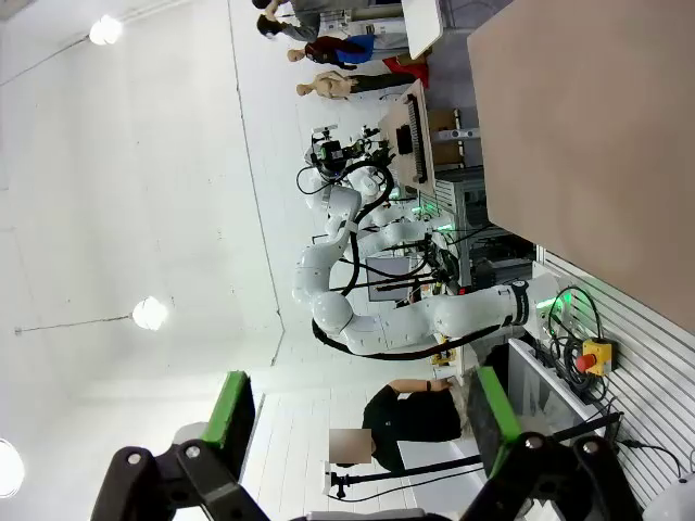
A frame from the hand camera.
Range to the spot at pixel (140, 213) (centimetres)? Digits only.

496.9

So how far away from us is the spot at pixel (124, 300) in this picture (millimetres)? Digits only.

5280

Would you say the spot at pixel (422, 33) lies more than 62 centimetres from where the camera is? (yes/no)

Yes

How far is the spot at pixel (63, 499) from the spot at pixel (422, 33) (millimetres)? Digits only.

4535

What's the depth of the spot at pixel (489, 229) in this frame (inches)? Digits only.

88.6

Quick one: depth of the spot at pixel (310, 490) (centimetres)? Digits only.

285.1

